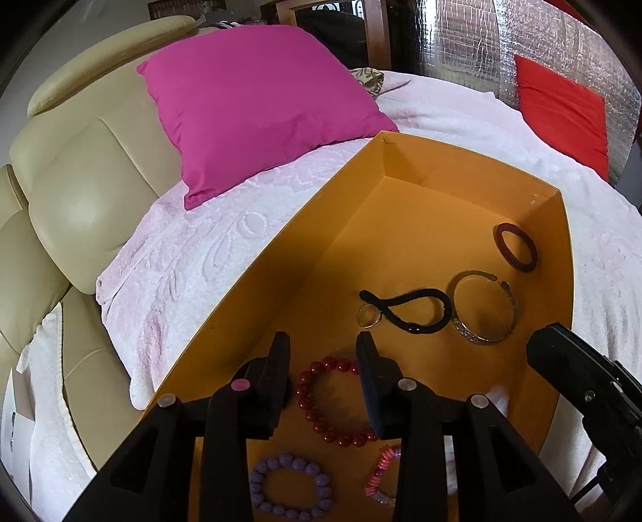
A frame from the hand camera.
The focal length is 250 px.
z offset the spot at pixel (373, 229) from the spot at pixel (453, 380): 8.6 cm.
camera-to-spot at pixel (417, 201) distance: 23.3 cm.
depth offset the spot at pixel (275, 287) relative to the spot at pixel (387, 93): -25.5 cm.
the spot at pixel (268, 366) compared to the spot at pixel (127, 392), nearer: The spot at pixel (268, 366).
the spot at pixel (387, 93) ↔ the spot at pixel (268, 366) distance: 58.8 cm.
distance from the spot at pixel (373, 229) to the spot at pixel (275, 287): 10.7 cm.
